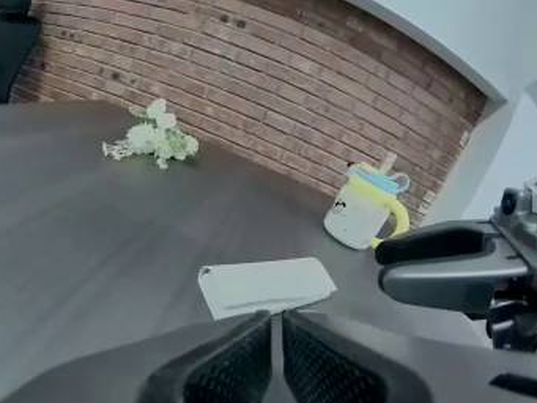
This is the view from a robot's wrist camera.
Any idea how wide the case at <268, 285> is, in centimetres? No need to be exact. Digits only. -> 5
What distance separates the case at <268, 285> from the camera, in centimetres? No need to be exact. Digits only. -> 24
